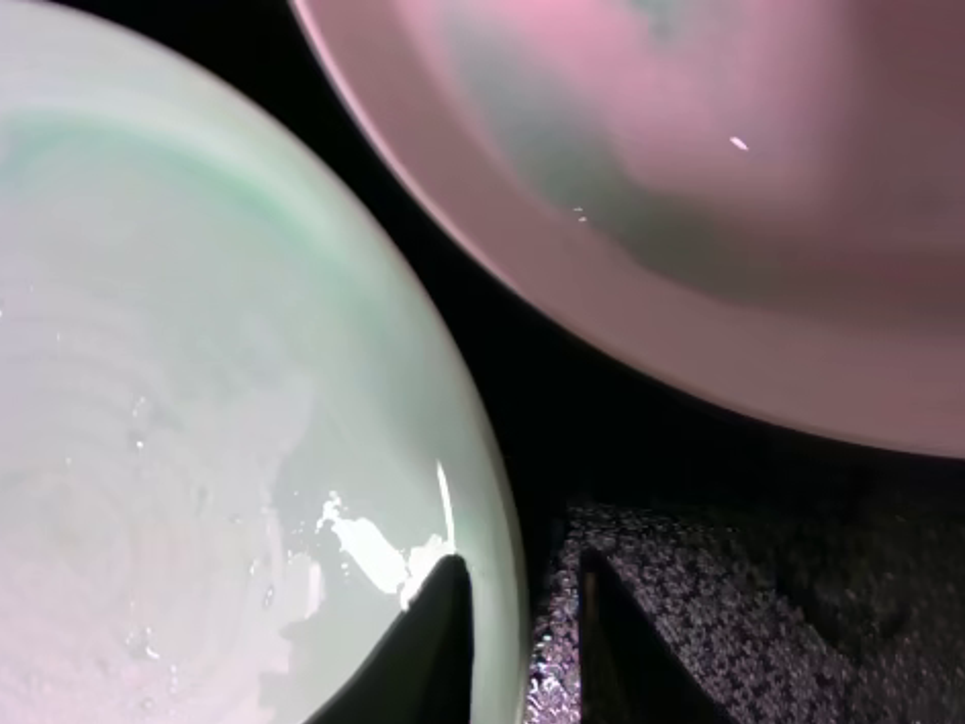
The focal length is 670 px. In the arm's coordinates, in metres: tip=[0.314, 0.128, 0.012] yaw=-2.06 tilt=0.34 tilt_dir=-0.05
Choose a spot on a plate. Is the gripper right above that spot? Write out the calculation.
Plate: pixel (182, 473)
Where the gripper would land: (524, 565)
Gap right in the picture ≈ -0.066 m
Gap up in the picture ≈ 0.010 m
Picture right, in the arm's axes = (cos(yaw), sin(yaw)) = (cos(-2.06), sin(-2.06)) = (-0.470, -0.883)
Picture up, in the arm's axes = (-sin(yaw), cos(yaw)) = (0.883, -0.470)
Move = gap right × picture right + gap up × picture up = -0.066 × (-0.470, -0.883) + 0.010 × (0.883, -0.470) = (0.040, 0.054) m
Goal = tip + move = (0.314, 0.128) + (0.040, 0.054) = (0.354, 0.182) m
Length of the move = √(0.040² + 0.054²) = 0.067 m
Lined up (within 0.02 m)? 0.067 ≥ 0.02, so no
